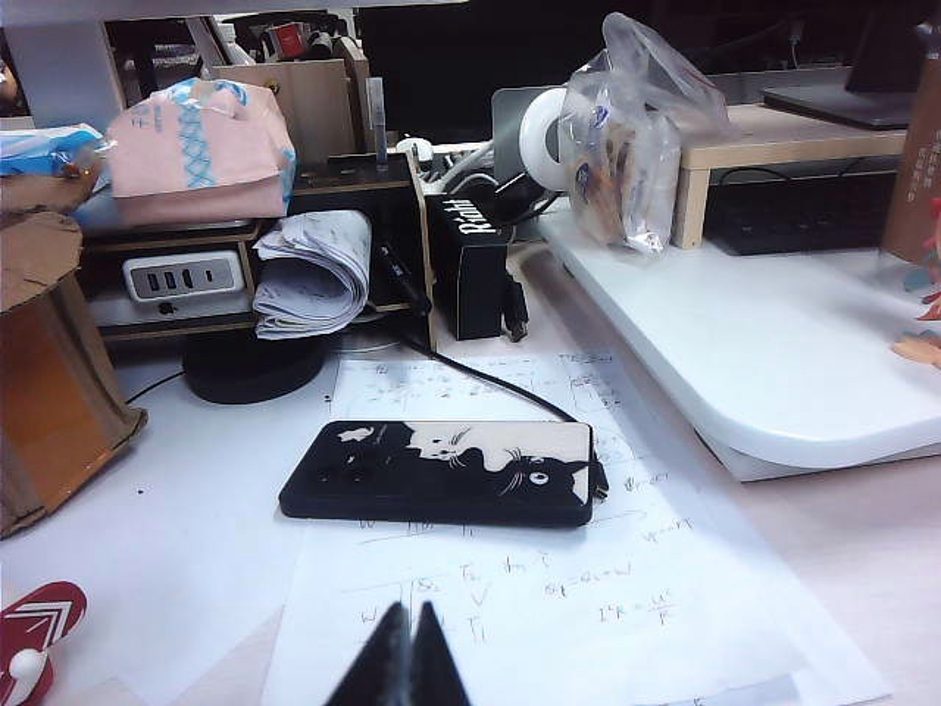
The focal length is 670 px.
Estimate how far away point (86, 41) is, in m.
0.517
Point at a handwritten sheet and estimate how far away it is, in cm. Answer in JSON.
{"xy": [638, 606], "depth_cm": 30.0}
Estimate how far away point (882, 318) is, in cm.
43.0
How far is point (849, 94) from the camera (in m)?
0.650
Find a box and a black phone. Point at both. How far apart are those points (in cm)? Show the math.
Box: at (66, 419), depth ≈ 37.2 cm
Black phone: at (409, 471), depth ≈ 37.2 cm
Difference in the image plane ≈ 19.1 cm
Depth difference = 37.2 - 37.2 = 0.0 cm
Distance = sqrt(difference in the image plane^2 + depth difference^2) = sqrt(19.1^2 + 0.0^2) = 19.1 cm
